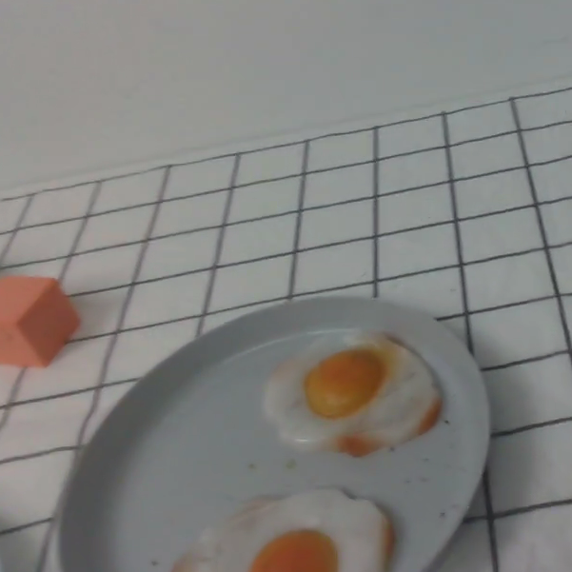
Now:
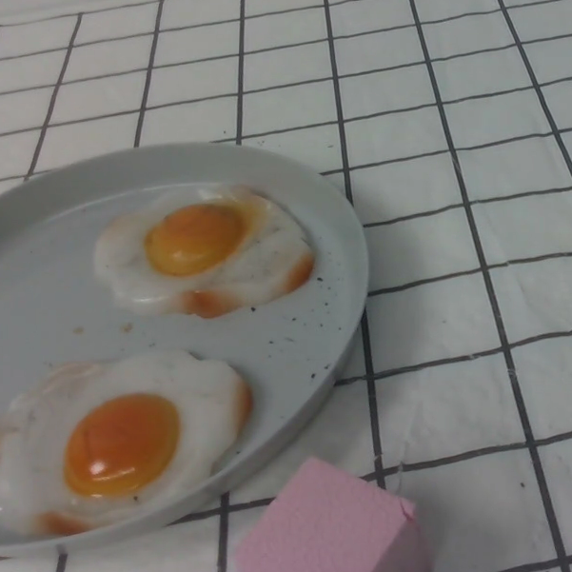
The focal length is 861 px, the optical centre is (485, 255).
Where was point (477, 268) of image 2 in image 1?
out of view
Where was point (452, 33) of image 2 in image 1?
[557, 176]
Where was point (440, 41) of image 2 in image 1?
[546, 183]
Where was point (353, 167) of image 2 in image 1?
[472, 312]
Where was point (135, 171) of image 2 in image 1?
[293, 320]
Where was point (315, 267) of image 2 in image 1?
[442, 410]
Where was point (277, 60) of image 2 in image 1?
[406, 203]
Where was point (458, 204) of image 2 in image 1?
[563, 350]
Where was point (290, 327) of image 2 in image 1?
[423, 468]
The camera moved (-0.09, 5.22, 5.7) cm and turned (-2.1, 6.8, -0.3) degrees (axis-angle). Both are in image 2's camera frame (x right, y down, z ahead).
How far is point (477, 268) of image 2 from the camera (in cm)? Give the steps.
Same point in image 1: out of view, so can't triangulate
Depth ≈ 33.0 cm
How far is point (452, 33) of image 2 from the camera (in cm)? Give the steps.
Same point in image 1: (557, 176)
Lens distortion: small
Without the rotation = (557, 176) rotated by (2.1, -6.8, 0.3) degrees = (455, 144)
Parallax in y = 144 - 33 = 111 px
Pixels from centre = 144 - 255 = -111 px
Depth = (focal length × move down - pixels from centre × move ahead) / parallax = (861 × 5.22 - (-111) × 5.7) / 111 = (4494.42 - (-632.7)) / 111 = 5127.12 / 111 = 46.2 cm
